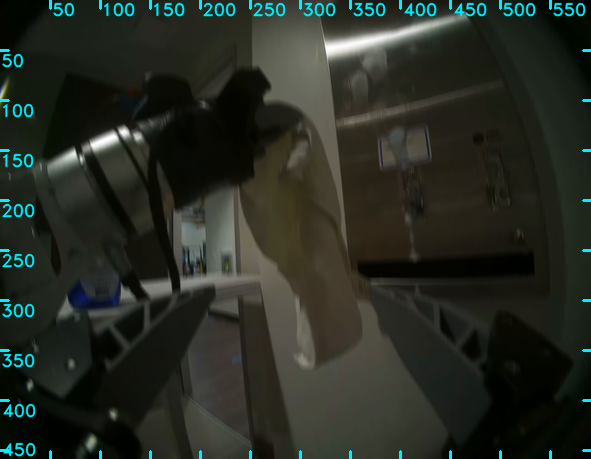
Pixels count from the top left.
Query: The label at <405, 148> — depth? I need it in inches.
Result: About 14.1 inches from the camera.
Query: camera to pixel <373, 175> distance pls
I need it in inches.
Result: Close to 15.4 inches.
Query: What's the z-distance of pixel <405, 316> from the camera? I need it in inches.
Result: 3.1 inches, roughly.
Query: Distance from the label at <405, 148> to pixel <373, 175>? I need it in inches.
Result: Estimated: 2.7 inches.
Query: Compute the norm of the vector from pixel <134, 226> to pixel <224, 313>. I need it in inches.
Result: About 165.1 inches apart.
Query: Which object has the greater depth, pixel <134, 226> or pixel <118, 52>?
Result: Pixel <118, 52> is deeper.
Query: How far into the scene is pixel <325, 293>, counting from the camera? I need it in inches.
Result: Roughly 7.7 inches from the viewpoint.
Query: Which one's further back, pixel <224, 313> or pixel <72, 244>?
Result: Looks like pixel <224, 313>.
